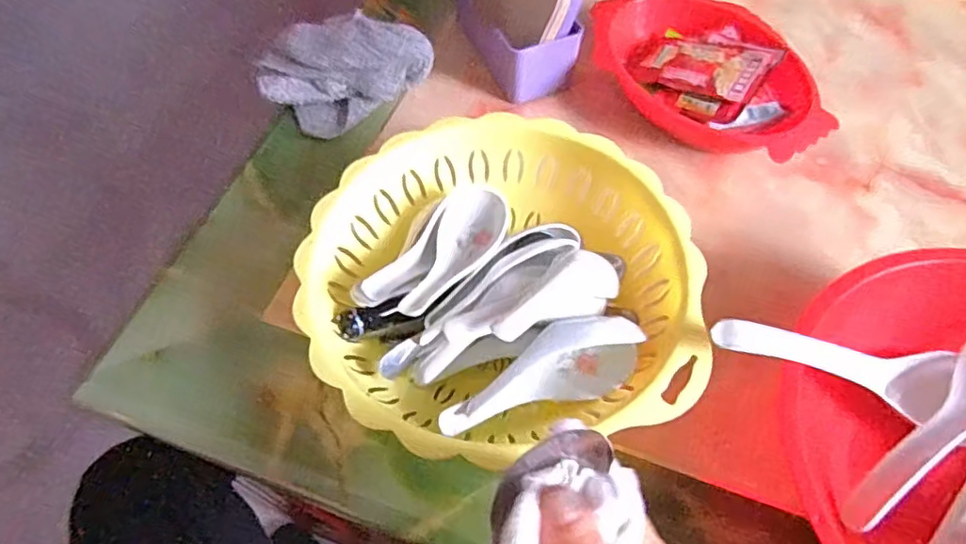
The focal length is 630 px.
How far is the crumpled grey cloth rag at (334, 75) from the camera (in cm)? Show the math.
Edge pixels: (297, 124), (427, 38)
Real span across the line of sight ≈ 13.5 cm
Span in pixels = √((427 - 297)² + (124 - 38)²) = 156 px
Distance from the camera = focal length · real span / span in pixels = 630 · 13.5 / 156 = 54.5 cm
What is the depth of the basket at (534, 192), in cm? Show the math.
Edge pixels: (292, 299), (701, 299)
Real span across the line of sight ≈ 27.4 cm
Span in pixels = 701 - 292 = 409 px
Distance from the camera = focal length · real span / span in pixels = 630 · 27.4 / 409 = 42.2 cm
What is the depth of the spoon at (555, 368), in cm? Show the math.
Edge pixels: (439, 415), (636, 362)
Real span across the line of sight ≈ 12.5 cm
Span in pixels = √((636 - 439)² + (415 - 362)²) = 204 px
Distance from the camera = focal length · real span / span in pixels = 630 · 12.5 / 204 = 38.6 cm
